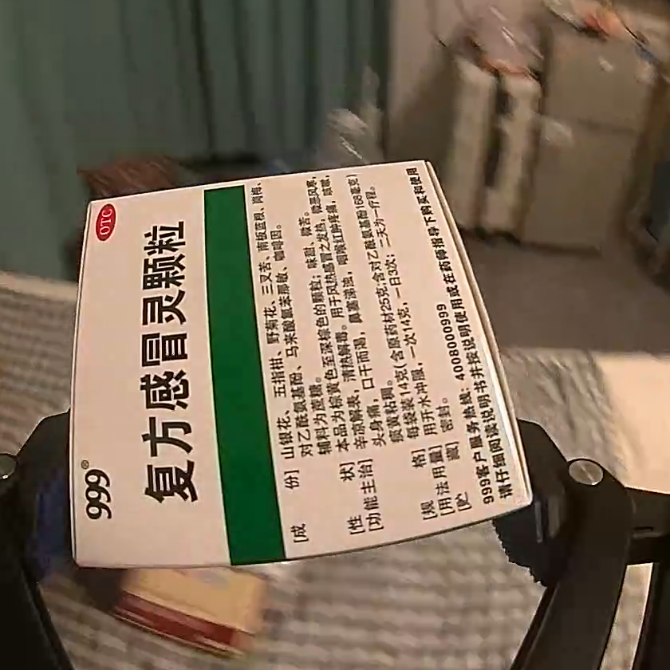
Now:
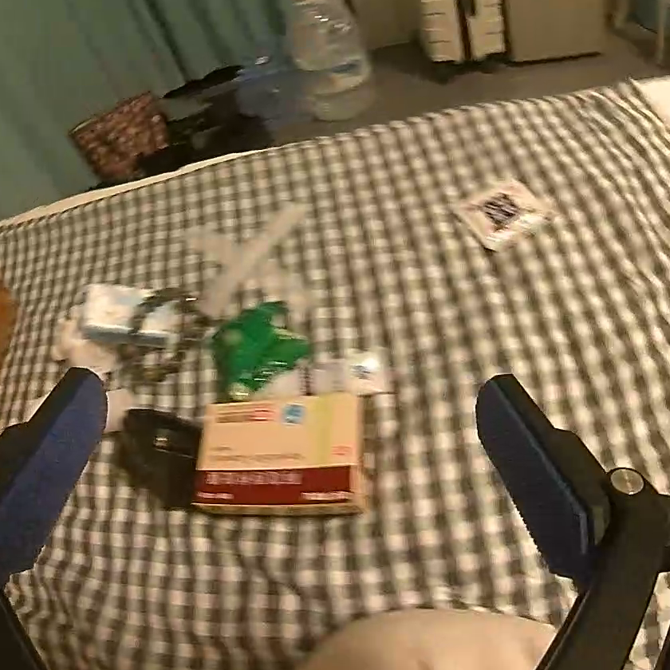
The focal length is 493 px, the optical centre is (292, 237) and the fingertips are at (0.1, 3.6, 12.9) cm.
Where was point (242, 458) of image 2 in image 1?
[159, 594]
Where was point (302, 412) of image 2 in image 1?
[215, 579]
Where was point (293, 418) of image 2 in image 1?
[207, 581]
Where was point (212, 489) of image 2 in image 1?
[129, 607]
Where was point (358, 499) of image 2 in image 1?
[237, 651]
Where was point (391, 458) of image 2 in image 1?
[271, 630]
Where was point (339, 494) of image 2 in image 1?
[223, 645]
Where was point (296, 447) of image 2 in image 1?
[202, 601]
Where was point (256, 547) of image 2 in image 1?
[152, 657]
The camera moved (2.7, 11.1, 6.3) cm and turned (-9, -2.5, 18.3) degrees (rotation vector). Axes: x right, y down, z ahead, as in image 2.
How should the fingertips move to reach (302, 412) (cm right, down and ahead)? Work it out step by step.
Same point in image 1: (215, 579)
Lens distortion: too large to triangulate
Depth ≈ 29.0 cm
Right of the camera ≈ 0.6 cm
Down from the camera ≈ 10.8 cm
Offset = (right, down, depth) - fingertips = (0.6, 10.8, 29.0) - (0.1, 3.6, 12.9) = (0.5, 7.2, 16.1) cm
Between the fingers? no
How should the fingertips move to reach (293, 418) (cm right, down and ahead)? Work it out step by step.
Same point in image 1: (207, 581)
Lens distortion: too large to triangulate
Depth ≈ 29.0 cm
Right of the camera ≈ 0.0 cm
Down from the camera ≈ 11.2 cm
Offset = (right, down, depth) - fingertips = (0.0, 11.2, 29.0) - (0.1, 3.6, 12.9) = (-0.1, 7.6, 16.1) cm
Between the fingers? no
